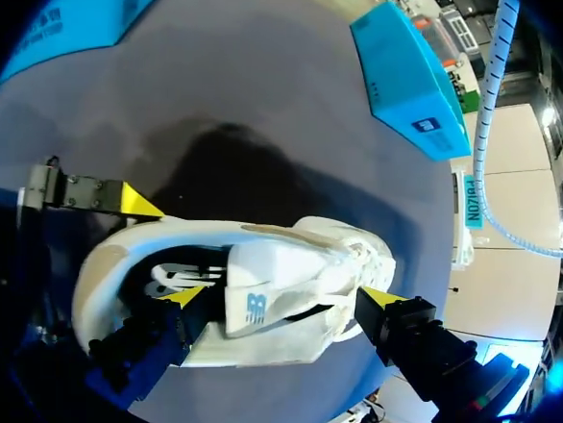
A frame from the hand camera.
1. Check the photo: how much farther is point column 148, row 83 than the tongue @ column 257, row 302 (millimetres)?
34 millimeters
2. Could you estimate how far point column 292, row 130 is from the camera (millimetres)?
222 millimeters
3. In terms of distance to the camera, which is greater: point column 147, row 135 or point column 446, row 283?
point column 446, row 283
